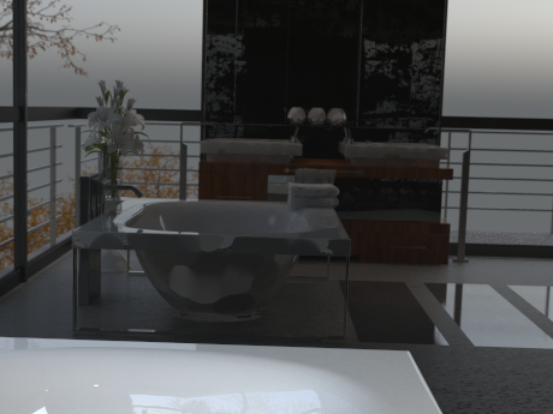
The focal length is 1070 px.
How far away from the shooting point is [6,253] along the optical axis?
388 cm

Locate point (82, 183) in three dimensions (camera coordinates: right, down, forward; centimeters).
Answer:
(-71, -9, 385)

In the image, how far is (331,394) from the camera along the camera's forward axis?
7.74ft

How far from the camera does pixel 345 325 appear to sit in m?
3.90

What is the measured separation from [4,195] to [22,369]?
4.81 feet

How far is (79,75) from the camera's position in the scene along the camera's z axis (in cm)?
382

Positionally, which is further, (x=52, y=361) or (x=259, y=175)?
(x=259, y=175)

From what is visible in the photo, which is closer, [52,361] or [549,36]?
[52,361]

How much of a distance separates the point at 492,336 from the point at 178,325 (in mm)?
1146

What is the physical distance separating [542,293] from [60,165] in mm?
1805

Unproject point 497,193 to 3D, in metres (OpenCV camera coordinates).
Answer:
(0.79, -0.05, 3.85)

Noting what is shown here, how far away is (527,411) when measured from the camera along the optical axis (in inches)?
155

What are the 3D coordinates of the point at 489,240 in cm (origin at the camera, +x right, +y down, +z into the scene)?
(77, 12, 387)

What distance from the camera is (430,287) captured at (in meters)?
3.88

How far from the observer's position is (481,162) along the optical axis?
3.84m

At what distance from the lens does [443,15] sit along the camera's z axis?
12.5 ft

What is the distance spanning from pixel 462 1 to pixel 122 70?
4.00 feet

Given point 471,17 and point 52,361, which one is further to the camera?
point 471,17

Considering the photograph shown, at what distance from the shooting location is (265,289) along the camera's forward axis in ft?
12.7

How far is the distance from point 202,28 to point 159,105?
311 millimetres

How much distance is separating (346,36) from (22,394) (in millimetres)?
1885
